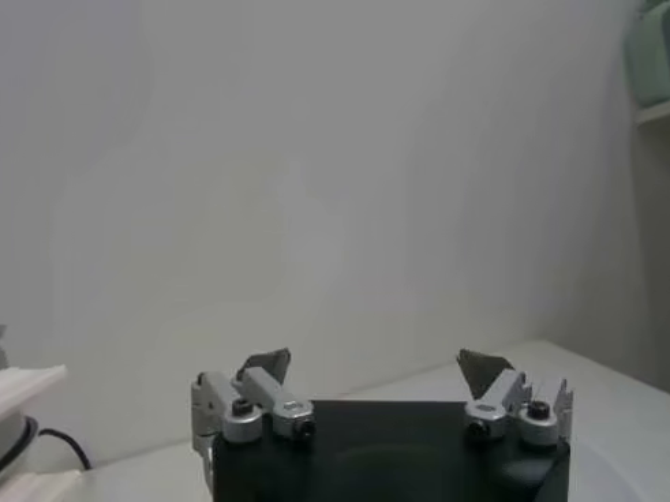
The distance from the camera to pixel (30, 344) is 58.4 centimeters.
In the real scene, pixel (30, 344) and pixel (36, 280) are separated by 8.3 centimeters, point to point.
The direct distance between pixel (371, 300) and pixel (390, 72) works out to 32.5 centimeters.
From where the picture was taken, pixel (36, 280) is about 58.2 centimeters away.
In the real scene, pixel (491, 333) and pixel (329, 270) are separated by 27.1 centimeters, point to point.
As far as I can tell, pixel (371, 300) is 64.2 centimeters from the camera.
